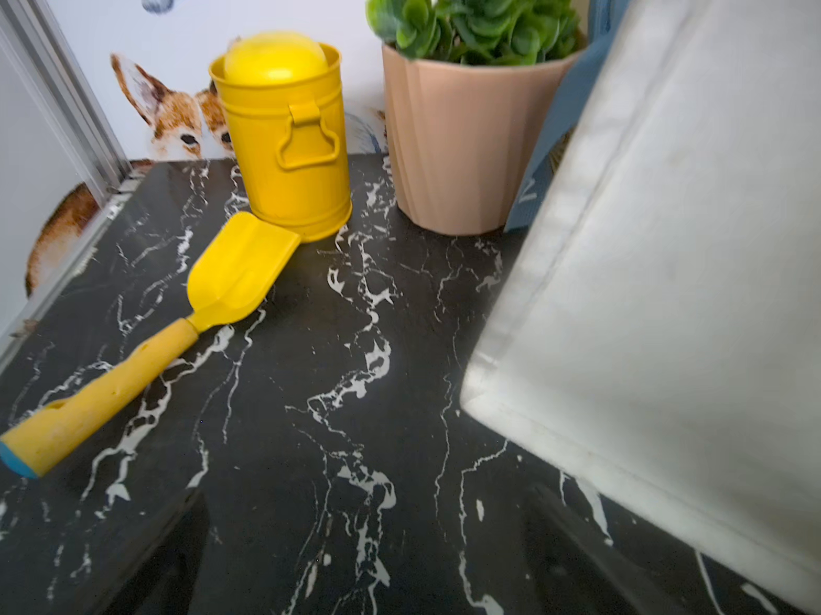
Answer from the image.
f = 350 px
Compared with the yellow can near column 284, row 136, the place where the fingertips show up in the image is lower.
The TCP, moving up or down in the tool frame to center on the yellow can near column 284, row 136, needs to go 77 mm up.
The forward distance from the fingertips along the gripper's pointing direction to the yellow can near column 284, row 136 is 192 mm.
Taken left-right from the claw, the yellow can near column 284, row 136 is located 53 mm left.
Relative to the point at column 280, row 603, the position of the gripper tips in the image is higher.
